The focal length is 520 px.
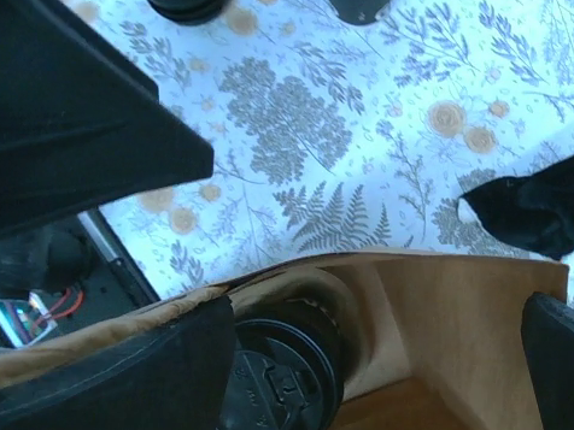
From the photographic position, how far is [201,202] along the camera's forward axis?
548mm

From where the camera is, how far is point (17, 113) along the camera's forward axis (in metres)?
0.15

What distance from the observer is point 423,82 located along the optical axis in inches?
20.86

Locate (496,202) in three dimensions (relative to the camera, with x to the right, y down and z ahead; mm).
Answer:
(195, -12, 463)

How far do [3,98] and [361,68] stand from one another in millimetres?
443

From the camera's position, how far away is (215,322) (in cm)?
13.5

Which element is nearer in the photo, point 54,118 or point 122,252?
point 54,118

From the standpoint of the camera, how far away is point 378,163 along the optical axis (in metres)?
0.52

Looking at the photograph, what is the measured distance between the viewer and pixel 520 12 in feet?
1.72

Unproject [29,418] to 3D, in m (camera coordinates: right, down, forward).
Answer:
(-0.031, 0.025, 0.070)

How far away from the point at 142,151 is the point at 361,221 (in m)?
0.36

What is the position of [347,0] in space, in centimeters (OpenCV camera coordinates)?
(5.9, -20.2, 49.8)

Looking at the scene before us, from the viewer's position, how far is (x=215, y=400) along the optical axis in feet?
0.44

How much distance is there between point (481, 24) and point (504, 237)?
9.24 inches

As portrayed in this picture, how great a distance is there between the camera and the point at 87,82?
0.15 meters

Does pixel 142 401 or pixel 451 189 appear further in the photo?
pixel 451 189

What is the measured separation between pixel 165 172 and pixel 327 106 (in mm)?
386

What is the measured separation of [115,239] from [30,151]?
412 mm

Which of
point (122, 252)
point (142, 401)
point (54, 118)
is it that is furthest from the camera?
point (122, 252)

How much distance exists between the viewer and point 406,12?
549 millimetres

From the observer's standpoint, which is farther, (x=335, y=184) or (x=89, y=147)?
(x=335, y=184)

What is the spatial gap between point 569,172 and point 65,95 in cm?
41.9

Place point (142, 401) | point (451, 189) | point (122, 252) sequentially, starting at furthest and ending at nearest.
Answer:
1. point (122, 252)
2. point (451, 189)
3. point (142, 401)
